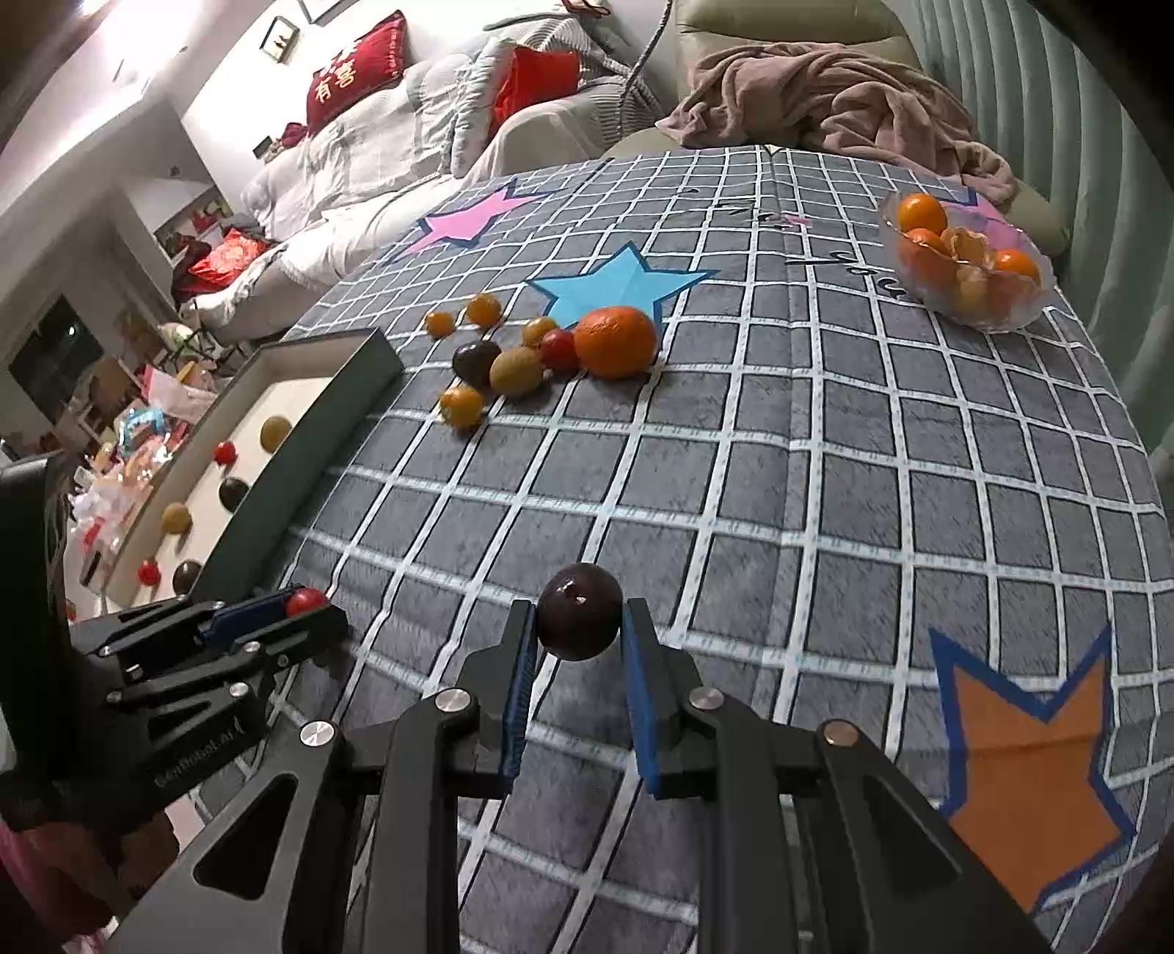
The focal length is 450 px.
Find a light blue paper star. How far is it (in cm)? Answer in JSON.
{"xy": [617, 283], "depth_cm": 27.0}
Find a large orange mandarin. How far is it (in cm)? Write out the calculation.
Location: (615, 342)
Edges: (575, 352), (656, 334)
Apparent size = √((656 - 575)² + (352 - 334)²) = 83 px
True size ≈ 3.9 cm
Distance from the camera = focal length · true size / apparent size = 450 · 3.9 / 83 = 21.1 cm
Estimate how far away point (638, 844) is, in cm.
10.4
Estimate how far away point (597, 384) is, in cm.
21.5
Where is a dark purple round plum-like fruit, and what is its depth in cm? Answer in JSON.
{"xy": [578, 610], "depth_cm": 11.4}
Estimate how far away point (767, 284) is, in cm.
23.2
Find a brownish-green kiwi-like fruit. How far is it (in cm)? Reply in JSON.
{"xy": [516, 371], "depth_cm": 21.4}
